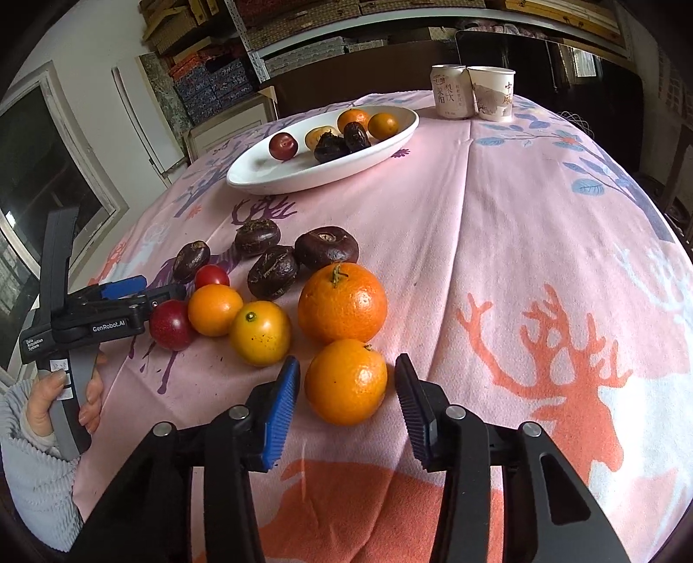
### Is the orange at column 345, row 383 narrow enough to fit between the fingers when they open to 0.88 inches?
nope

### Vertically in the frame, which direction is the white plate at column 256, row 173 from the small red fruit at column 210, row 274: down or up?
up

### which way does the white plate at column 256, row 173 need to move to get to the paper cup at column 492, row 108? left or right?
right

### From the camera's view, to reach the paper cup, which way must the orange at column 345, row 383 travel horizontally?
right

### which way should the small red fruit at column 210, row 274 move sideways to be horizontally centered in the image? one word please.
right

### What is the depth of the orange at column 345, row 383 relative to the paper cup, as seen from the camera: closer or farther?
closer

